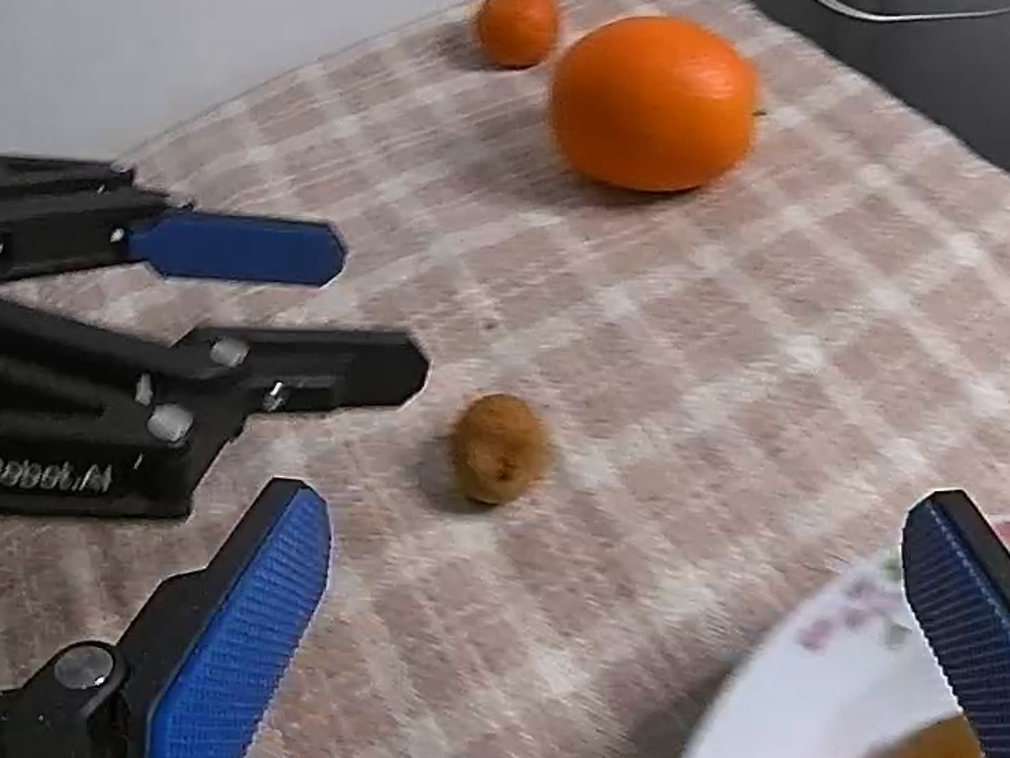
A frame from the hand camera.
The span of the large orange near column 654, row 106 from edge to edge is 0.072m.
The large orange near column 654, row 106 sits 0.282m from the camera.
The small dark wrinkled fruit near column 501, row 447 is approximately 0.029m in width.
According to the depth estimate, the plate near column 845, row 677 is 0.172m from the camera.
